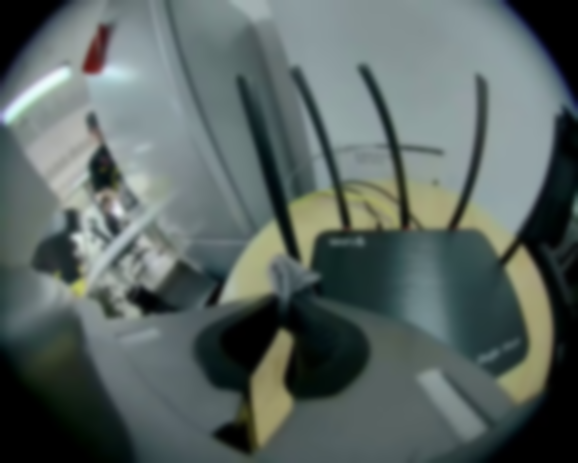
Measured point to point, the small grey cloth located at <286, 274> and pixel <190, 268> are 678 millimeters apart.
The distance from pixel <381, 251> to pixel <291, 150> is 638 millimeters.
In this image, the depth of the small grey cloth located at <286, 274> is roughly 105 millimeters.
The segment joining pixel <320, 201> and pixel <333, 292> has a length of 226 millimeters.
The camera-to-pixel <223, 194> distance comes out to 244 millimeters.
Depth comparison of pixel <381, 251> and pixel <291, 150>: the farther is pixel <291, 150>.
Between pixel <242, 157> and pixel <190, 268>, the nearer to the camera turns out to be pixel <242, 157>.
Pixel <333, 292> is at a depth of 112 millimeters.
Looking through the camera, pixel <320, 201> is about 302 millimeters away.
